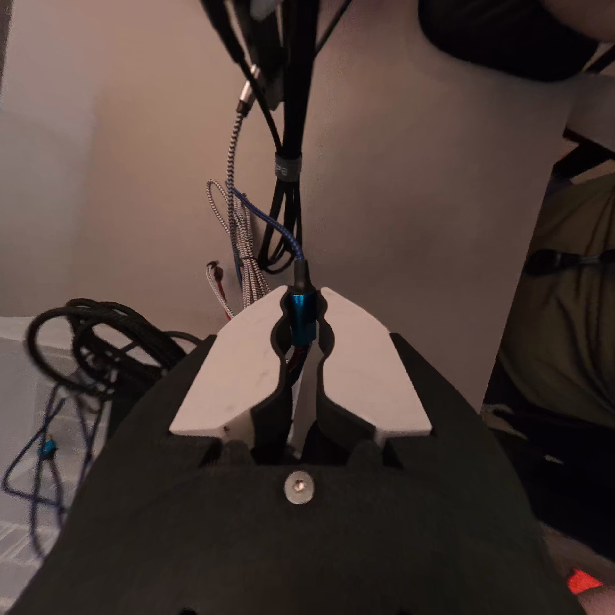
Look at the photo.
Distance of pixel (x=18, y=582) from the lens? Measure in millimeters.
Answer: roughly 208 millimeters
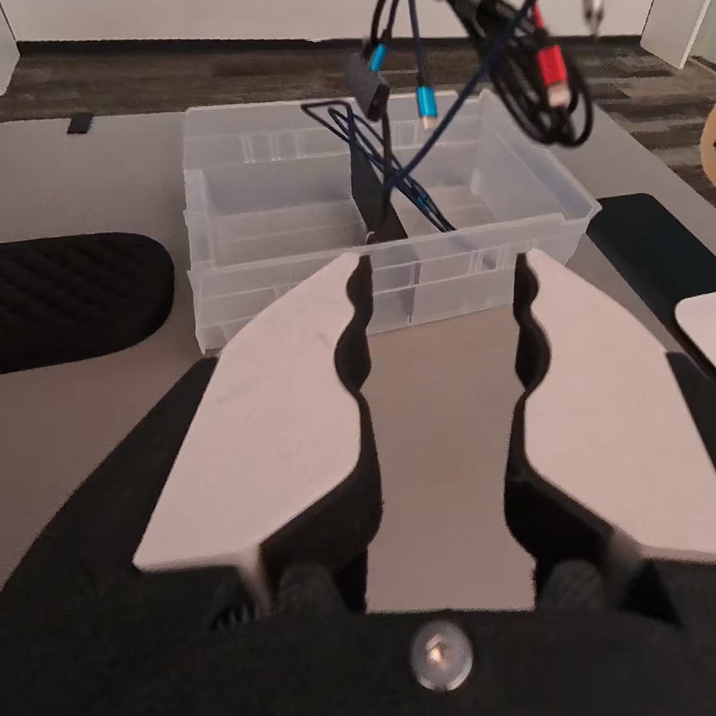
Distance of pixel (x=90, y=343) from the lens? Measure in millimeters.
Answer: roughly 410 millimeters
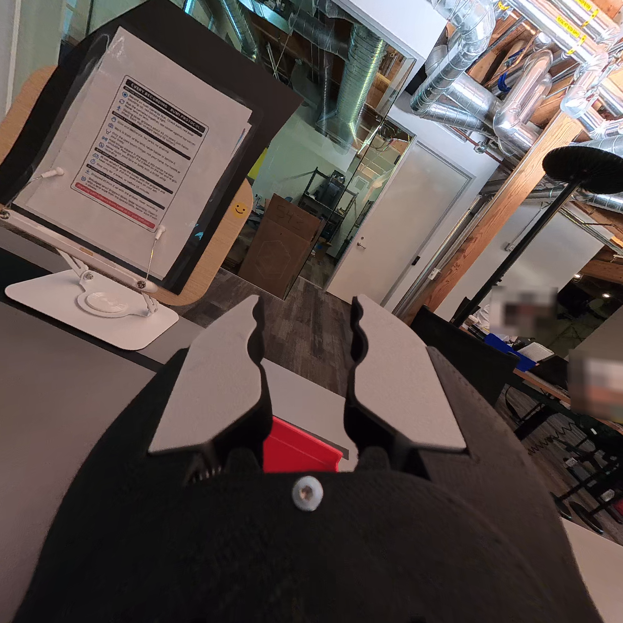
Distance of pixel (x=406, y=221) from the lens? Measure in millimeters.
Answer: roughly 3848 millimeters
